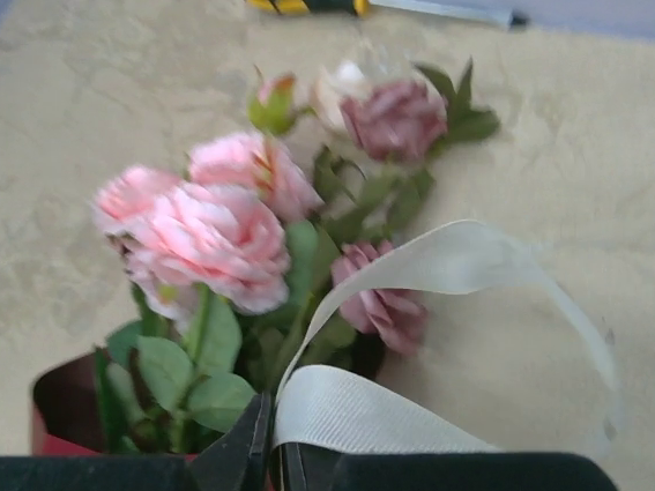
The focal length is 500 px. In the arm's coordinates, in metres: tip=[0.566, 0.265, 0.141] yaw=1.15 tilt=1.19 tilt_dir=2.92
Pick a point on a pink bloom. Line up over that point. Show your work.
Pink bloom: pixel (384, 312)
Spot straight below the gripper: (381, 443)
Error right in the image: about 0.016 m
Error up in the image: about 0.053 m
Image right, in the arm's axes = (cos(yaw), sin(yaw)) = (cos(1.15), sin(1.15)) = (0.408, 0.913)
Image up, in the arm's axes = (-sin(yaw), cos(yaw)) = (-0.913, 0.408)
Move = error right * image right + error up * image up = 0.016 * (0.408, 0.913) + 0.053 * (-0.913, 0.408) = (-0.042, 0.036) m
Goal = tip + move = (0.566, 0.265) + (-0.042, 0.036) = (0.524, 0.301) m
Distance to move = sqrt((-0.042)^2 + 0.036^2) = 0.055 m
Lined up already (within 0.02 m)? 0.055 >= 0.02, so no
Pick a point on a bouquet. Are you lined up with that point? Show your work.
Bouquet: pixel (242, 231)
Spot straight below the gripper: (381, 443)
Error right in the image: about -0.034 m
Error up in the image: about 0.085 m
Image right, in the arm's axes = (cos(yaw), sin(yaw)) = (cos(1.15), sin(1.15)) = (0.408, 0.913)
Image up, in the arm's axes = (-sin(yaw), cos(yaw)) = (-0.913, 0.408)
Move = error right * image right + error up * image up = -0.034 * (0.408, 0.913) + 0.085 * (-0.913, 0.408) = (-0.091, 0.004) m
Goal = tip + move = (0.566, 0.265) + (-0.091, 0.004) = (0.475, 0.269) m
Distance to move = sqrt((-0.091)^2 + 0.004^2) = 0.091 m
Lined up (within 0.02 m)? 0.091 >= 0.02, so no
